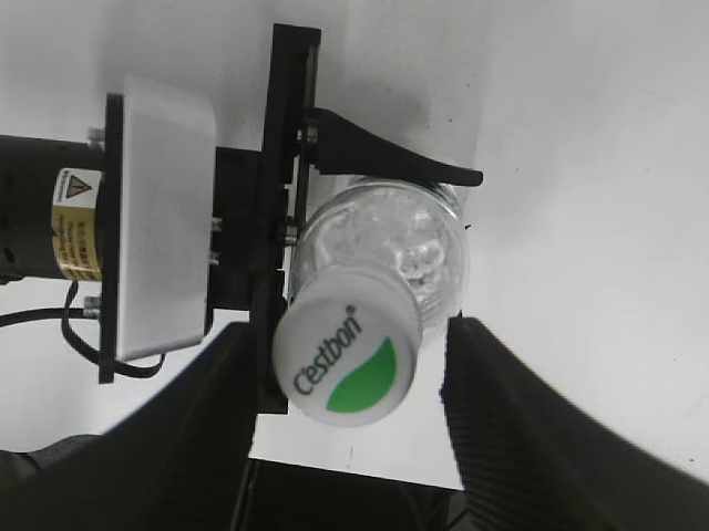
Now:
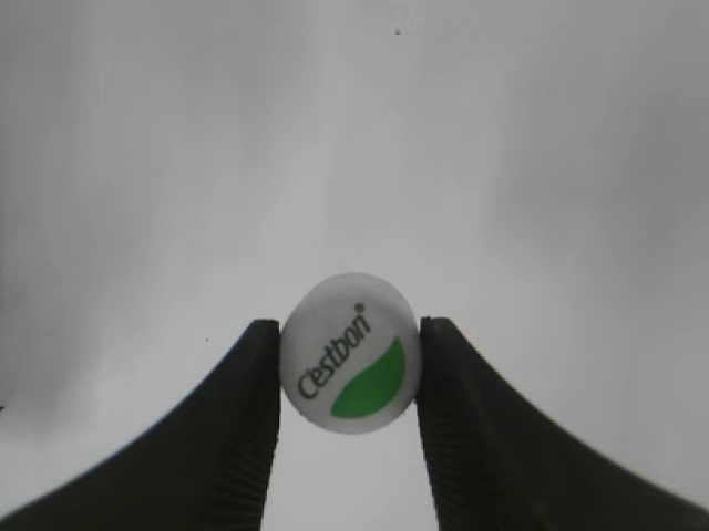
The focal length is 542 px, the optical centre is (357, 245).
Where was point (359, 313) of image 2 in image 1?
moved
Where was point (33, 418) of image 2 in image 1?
[494, 233]
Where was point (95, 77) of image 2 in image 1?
out of view
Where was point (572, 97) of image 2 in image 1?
out of view
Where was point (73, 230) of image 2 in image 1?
[552, 83]
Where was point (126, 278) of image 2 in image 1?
[590, 121]
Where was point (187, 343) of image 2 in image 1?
[634, 172]
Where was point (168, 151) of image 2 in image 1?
[645, 15]
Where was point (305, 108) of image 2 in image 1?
out of view
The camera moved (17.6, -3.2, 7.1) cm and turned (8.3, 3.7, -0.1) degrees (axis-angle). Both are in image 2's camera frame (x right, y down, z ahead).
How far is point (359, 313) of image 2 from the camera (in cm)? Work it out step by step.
In image 1: it moved, so can't triangulate
Estimated depth ≈ 11.1 cm
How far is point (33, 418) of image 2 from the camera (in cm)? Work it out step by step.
In image 1: (494, 233)
Lens distortion: small
Corrected for the turn = (494, 233) rotated by (-8.3, -3.7, 0.1) degrees = (458, 312)
Shift in x = 458 - 33 = 425 px
Pixels from centre = 458 - 357 = 101 px
Depth = (focal length * move right - pixels from centre * move ahead) / shift = (542 * 17.6 - 101 * 7.1) / 425 = (9539.2 - 717.1) / 425 = 8822.1 / 425 = 20.8 cm
